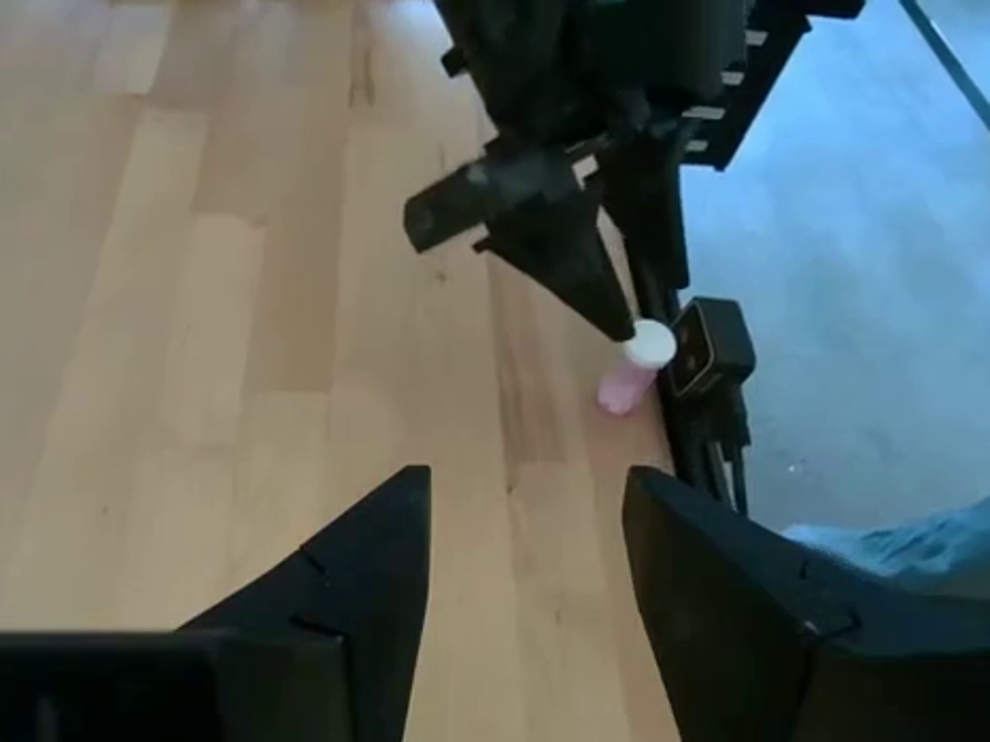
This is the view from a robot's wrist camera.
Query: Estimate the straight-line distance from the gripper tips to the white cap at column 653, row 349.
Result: 25.4cm
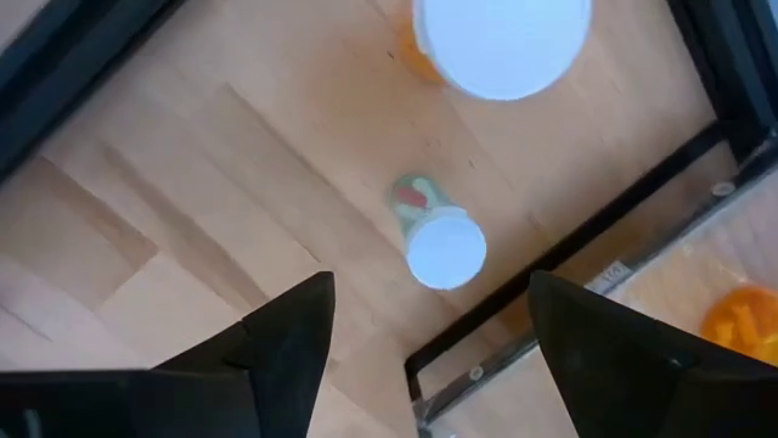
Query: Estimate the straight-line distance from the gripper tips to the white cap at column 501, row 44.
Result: 6.8cm
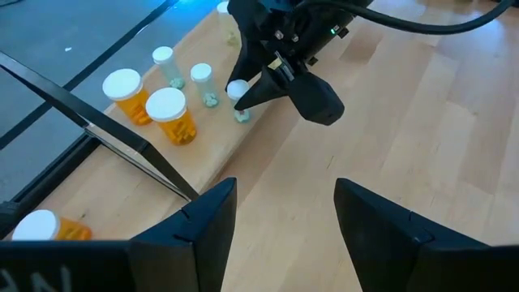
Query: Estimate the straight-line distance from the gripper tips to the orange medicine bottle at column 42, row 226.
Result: 30.7cm
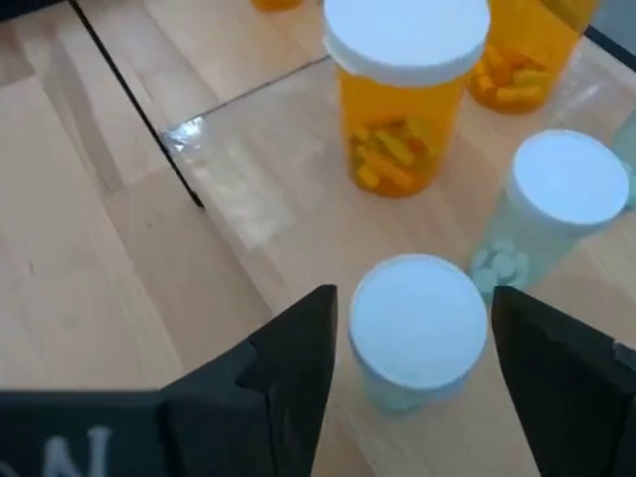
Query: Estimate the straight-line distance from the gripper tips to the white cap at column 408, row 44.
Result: 6.7cm
